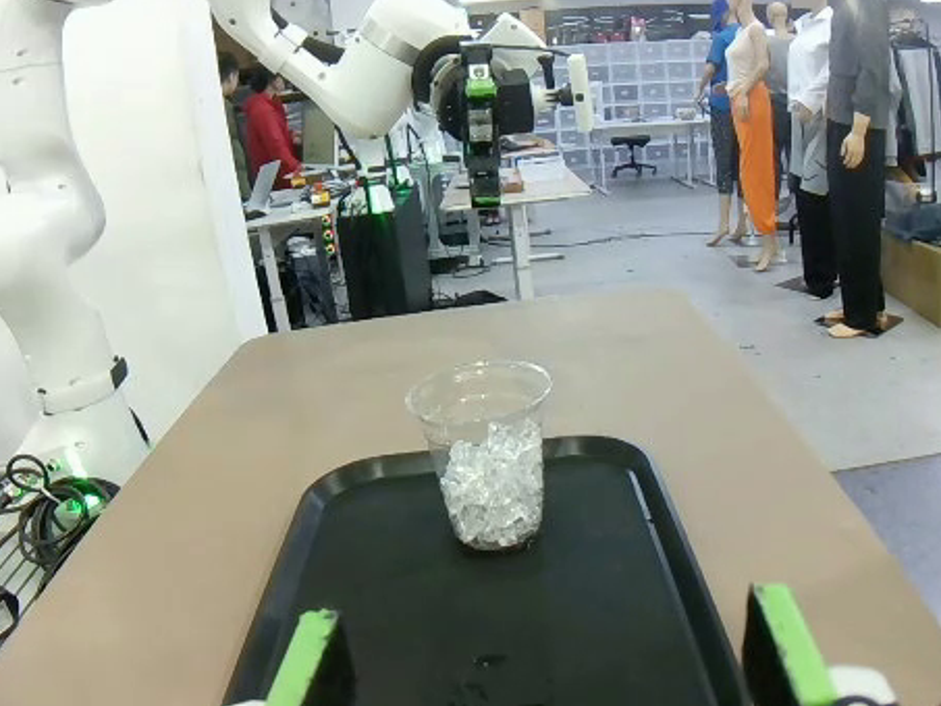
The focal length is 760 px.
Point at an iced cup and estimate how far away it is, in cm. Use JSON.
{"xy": [489, 455], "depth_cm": 42.7}
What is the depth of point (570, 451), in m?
0.56
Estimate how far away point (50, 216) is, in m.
0.74
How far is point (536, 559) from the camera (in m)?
0.45
